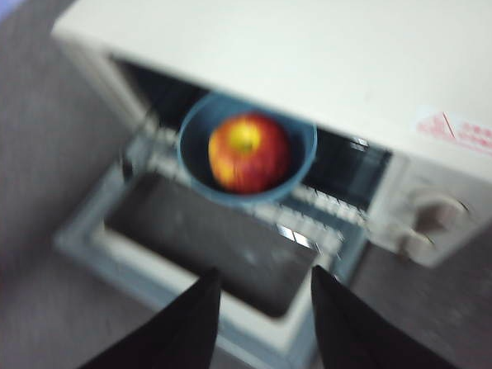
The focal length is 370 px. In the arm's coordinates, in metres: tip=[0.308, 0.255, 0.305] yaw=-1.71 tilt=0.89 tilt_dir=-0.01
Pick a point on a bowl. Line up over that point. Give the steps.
Bowl: at (193, 150)
Going straight down, the gripper lands at: (306, 357)
Offset right in the image ≈ -0.086 m
Offset up in the image ≈ 0.157 m
Image right, in the arm's axes = (cos(yaw), sin(yaw)) = (cos(-1.71), sin(-1.71)) = (-0.139, -0.990)
Image up, in the arm's axes = (-sin(yaw), cos(yaw)) = (0.990, -0.139)
Move = offset right × image right + offset up × image up = -0.086 × (-0.139, -0.990) + 0.157 × (0.990, -0.139) = (0.167, 0.063) m
Goal = tip + move = (0.308, 0.255) + (0.167, 0.063) = (0.475, 0.318) m
Length of the move = √(0.167² + 0.063²) = 0.178 m
Already lined up (within 0.02 m)? 0.178 ≥ 0.02, so no
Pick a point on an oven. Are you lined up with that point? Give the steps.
Oven: at (324, 59)
Going straight down, the gripper lands at: (306, 357)
Offset right in the image ≈ 0.030 m
Offset up in the image ≈ 0.165 m
Image right, in the arm's axes = (cos(yaw), sin(yaw)) = (cos(-1.71), sin(-1.71)) = (-0.139, -0.990)
Image up, in the arm's axes = (-sin(yaw), cos(yaw)) = (0.990, -0.139)
Move = offset right × image right + offset up × image up = 0.030 × (-0.139, -0.990) + 0.165 × (0.990, -0.139) = (0.159, -0.053) m
Goal = tip + move = (0.308, 0.255) + (0.159, -0.053) = (0.467, 0.202) m
Length of the move = √(0.159² + (-0.053)²) = 0.168 m
Lined up (within 0.02 m)? 0.168 ≥ 0.02, so no
